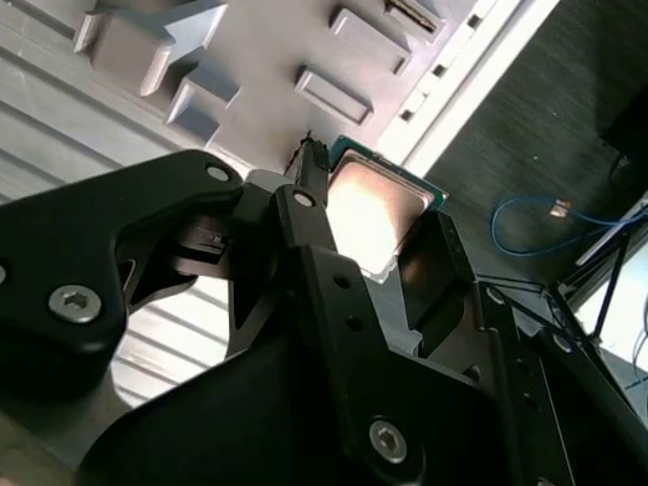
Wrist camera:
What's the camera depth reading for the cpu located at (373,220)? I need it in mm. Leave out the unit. 152
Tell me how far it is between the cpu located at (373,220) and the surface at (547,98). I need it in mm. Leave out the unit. 1208
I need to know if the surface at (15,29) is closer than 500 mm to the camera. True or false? True
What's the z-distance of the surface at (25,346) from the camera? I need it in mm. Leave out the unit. 63
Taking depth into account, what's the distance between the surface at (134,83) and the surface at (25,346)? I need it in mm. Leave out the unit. 187
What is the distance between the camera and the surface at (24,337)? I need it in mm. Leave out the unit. 62
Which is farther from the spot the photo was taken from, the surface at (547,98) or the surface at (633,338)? surface at (633,338)
